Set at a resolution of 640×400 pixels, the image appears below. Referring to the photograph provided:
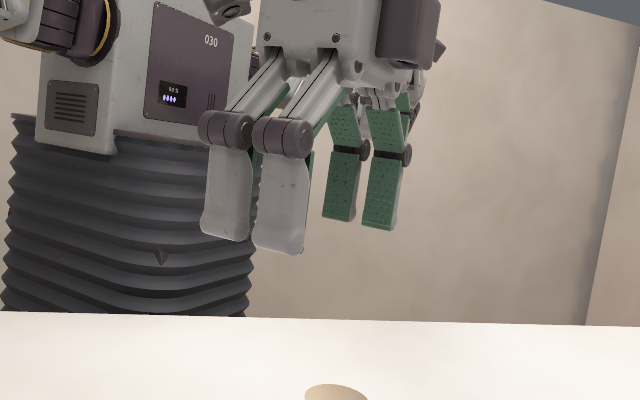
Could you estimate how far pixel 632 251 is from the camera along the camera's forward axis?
2.344 m

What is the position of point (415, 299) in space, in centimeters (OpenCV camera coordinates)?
(44.9, 46.8, 233.5)

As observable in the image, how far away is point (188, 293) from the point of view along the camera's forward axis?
2.719ft

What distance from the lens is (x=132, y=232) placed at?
2.557ft

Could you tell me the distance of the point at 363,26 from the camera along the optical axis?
0.229 meters

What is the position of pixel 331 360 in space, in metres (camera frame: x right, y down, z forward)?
(0.014, 0.202, 0.624)

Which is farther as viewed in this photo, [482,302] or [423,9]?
[482,302]

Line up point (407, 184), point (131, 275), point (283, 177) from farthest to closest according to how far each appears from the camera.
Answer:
point (407, 184)
point (131, 275)
point (283, 177)

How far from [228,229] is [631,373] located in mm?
737

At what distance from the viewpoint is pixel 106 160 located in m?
0.791

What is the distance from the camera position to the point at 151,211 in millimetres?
773

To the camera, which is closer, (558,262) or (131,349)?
(131,349)

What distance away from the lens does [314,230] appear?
214.1cm

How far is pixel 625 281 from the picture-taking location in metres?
2.363

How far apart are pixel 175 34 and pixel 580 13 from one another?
222.8cm

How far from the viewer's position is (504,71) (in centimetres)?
230.6

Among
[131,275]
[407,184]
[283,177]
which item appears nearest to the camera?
[283,177]

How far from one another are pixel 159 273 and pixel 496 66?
1983 millimetres

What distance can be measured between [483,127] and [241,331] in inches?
75.73

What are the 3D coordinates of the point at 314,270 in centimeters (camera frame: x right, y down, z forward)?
(-2.4, 30.8, 216.7)

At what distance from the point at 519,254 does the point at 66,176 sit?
219.1cm

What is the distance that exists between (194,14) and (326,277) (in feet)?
4.882

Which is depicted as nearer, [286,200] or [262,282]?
[286,200]
